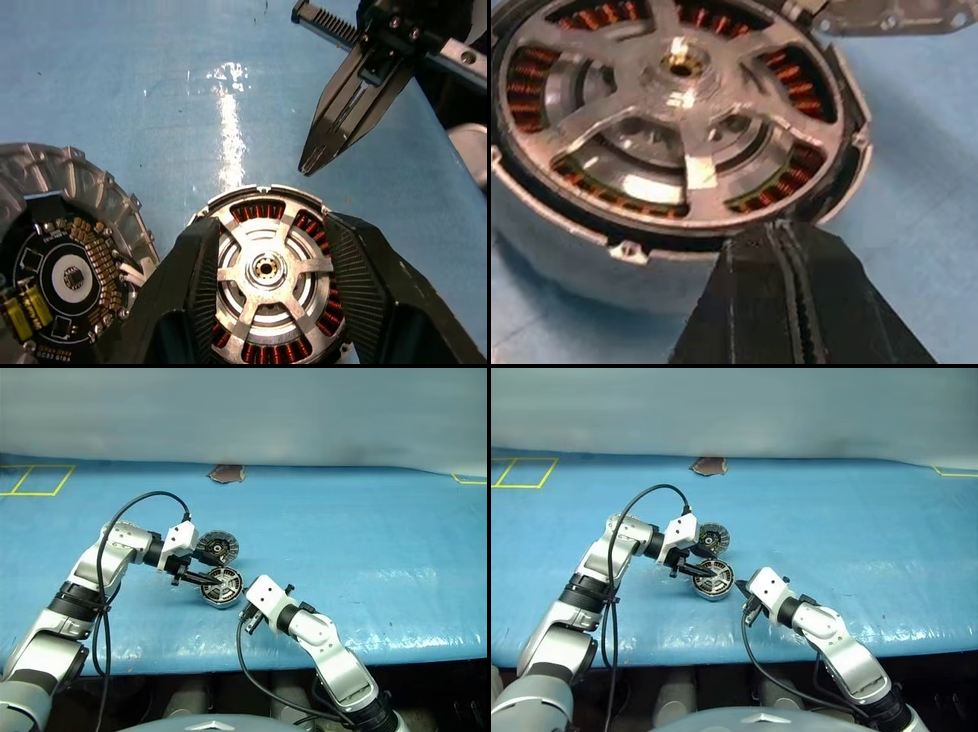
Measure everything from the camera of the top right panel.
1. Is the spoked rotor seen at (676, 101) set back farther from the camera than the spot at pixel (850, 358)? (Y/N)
Y.
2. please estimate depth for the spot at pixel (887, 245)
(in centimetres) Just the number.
18.0
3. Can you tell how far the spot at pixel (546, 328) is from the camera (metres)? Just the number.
0.144
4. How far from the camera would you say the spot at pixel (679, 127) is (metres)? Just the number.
0.139
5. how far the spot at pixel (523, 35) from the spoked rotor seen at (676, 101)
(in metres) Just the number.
0.040
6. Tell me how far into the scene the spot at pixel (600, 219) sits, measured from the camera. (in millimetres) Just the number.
123
